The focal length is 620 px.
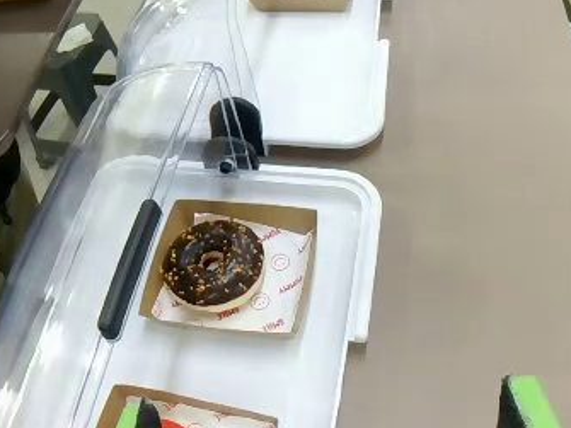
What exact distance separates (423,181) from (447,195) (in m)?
0.029

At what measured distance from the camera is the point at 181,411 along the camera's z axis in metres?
0.488

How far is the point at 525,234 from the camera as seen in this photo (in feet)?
1.909

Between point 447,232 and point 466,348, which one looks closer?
point 466,348

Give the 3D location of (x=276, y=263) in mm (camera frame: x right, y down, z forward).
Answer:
(-8, 45, 566)

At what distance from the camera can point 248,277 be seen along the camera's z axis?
1.786ft

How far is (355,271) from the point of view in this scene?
21.47 inches

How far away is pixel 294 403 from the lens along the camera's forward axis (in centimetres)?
49.0

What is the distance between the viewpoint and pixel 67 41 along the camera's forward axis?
1644 millimetres

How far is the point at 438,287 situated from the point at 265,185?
0.645 feet

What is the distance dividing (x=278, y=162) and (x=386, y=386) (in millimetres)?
266

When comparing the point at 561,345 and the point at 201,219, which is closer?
the point at 561,345

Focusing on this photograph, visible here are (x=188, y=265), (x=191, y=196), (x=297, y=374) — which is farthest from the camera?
(x=191, y=196)

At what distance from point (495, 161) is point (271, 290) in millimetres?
283

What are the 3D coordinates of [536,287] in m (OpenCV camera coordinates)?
(0.235, 0.068, 0.546)

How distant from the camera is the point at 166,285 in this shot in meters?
0.544

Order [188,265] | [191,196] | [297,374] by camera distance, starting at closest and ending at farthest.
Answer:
1. [297,374]
2. [188,265]
3. [191,196]

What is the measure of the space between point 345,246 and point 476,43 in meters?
0.365

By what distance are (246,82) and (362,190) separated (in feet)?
0.643

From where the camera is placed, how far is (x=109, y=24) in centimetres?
233.6

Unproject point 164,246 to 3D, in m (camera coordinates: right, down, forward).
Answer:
(-0.114, 0.030, 0.575)

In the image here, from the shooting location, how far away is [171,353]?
1.716 feet

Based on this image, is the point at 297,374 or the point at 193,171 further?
the point at 193,171
